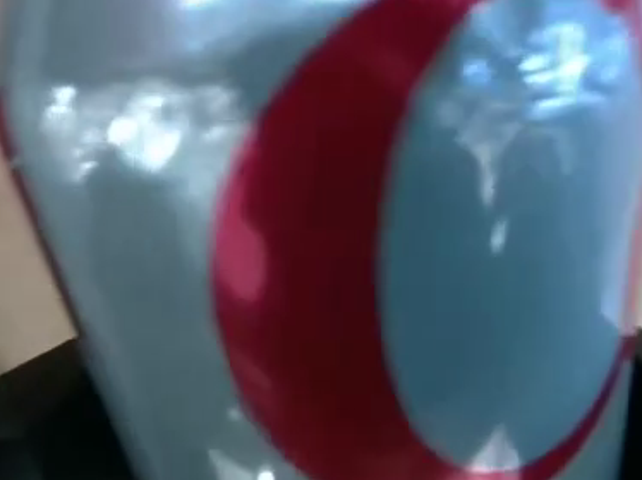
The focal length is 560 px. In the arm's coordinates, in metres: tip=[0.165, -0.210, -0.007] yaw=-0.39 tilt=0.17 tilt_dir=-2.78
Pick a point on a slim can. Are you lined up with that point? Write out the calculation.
Slim can: at (323, 112)
Where the gripper would land: (358, 269)
Offset right in the image ~ -0.003 m
Offset up in the image ~ 0.050 m
Image right, in the arm's axes = (cos(yaw), sin(yaw)) = (cos(-0.39), sin(-0.39)) = (0.925, -0.380)
Image up, in the arm's axes = (-sin(yaw), cos(yaw)) = (0.380, 0.925)
Move = offset right * image right + offset up * image up = -0.003 * (0.925, -0.380) + 0.050 * (0.380, 0.925) = (0.016, 0.047) m
Goal = tip + move = (0.165, -0.210) + (0.016, 0.047) = (0.181, -0.163) m
Distance to move = sqrt(0.016**2 + 0.047**2) = 0.050 m
Lined up (within 0.02 m)? 0.050 >= 0.02, so no
